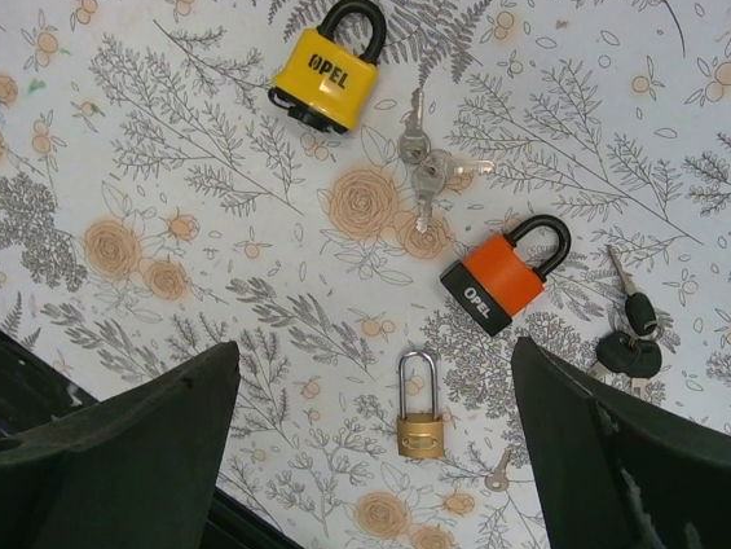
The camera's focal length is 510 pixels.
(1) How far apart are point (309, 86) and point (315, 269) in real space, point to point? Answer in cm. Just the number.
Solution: 10.9
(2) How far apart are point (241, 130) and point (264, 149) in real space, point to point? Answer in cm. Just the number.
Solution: 1.8
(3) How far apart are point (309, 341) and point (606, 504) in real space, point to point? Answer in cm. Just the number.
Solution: 25.6
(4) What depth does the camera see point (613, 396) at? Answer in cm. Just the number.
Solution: 9.8
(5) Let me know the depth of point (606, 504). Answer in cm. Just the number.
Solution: 8.7
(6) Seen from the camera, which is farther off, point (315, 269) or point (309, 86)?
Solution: point (315, 269)
